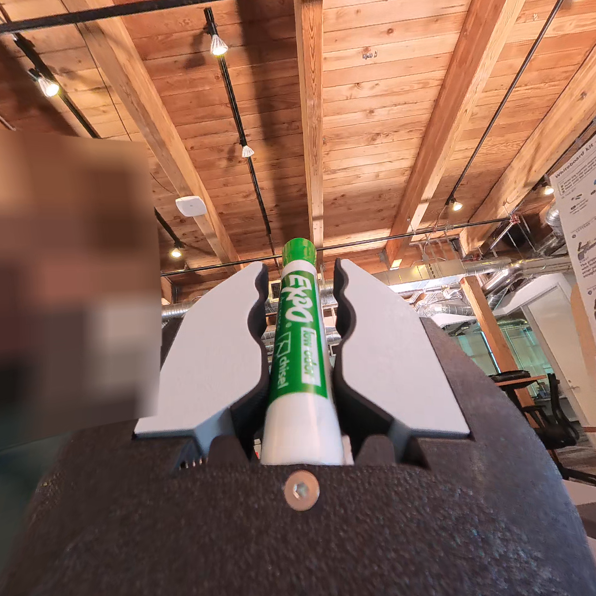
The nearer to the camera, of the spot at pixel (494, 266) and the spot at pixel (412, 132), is the spot at pixel (412, 132).
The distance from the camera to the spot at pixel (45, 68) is 1.90 m.
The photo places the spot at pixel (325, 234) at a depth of 4.32 m.
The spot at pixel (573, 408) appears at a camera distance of 4.75 m.
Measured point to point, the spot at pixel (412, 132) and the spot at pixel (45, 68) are 3.02 m apart.
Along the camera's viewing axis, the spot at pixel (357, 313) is 0.10 m out.
